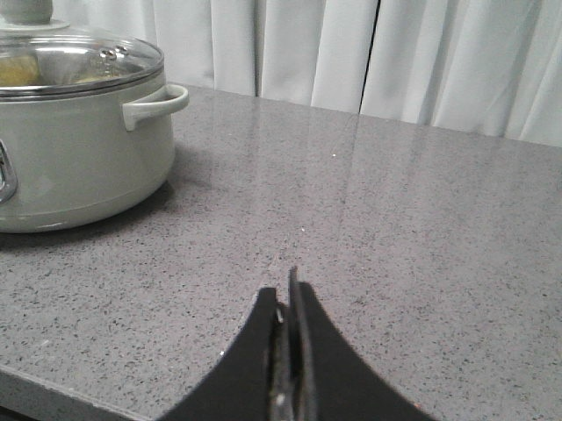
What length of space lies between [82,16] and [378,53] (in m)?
0.580

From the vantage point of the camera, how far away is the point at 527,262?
422mm

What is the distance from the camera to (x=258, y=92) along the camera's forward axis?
0.832 meters

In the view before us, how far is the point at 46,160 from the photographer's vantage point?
0.349 meters

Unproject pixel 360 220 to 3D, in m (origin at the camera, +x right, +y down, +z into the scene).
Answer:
(0.088, 0.022, 0.465)

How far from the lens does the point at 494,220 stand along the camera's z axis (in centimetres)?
48.7

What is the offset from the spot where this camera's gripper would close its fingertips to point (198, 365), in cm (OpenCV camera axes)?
(-5.7, 7.9, 17.5)

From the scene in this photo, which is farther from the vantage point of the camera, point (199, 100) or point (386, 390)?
point (199, 100)

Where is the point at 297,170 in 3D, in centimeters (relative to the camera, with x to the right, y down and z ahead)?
(2.5, -3.9, 56.1)

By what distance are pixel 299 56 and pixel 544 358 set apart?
1.975 feet

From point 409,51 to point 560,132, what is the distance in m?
0.273

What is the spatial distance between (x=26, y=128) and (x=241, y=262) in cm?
20.1

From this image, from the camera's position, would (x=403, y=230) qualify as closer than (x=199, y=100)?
Yes

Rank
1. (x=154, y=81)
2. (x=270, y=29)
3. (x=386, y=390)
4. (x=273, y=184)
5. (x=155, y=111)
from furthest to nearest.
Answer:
(x=270, y=29)
(x=273, y=184)
(x=154, y=81)
(x=155, y=111)
(x=386, y=390)

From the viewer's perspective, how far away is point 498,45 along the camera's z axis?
2.167ft

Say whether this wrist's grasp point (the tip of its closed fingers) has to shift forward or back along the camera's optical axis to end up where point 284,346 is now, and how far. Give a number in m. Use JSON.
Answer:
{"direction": "back", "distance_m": 0.023}

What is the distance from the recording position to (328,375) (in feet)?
0.238

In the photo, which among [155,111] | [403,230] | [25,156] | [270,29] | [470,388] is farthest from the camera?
[270,29]

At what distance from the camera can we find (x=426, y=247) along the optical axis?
16.94 inches

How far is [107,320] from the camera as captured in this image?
319 mm

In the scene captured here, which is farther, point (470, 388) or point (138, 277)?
point (138, 277)

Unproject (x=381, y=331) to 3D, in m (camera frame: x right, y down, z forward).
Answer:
(0.078, 0.100, 0.330)

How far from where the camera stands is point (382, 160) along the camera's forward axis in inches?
24.00

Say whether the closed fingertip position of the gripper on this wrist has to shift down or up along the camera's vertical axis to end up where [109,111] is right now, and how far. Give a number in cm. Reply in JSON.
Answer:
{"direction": "up", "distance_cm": 10.5}

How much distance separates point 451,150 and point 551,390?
428mm

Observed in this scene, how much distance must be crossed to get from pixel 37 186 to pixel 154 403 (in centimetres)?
20.3

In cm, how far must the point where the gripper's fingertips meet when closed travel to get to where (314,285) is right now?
25.8
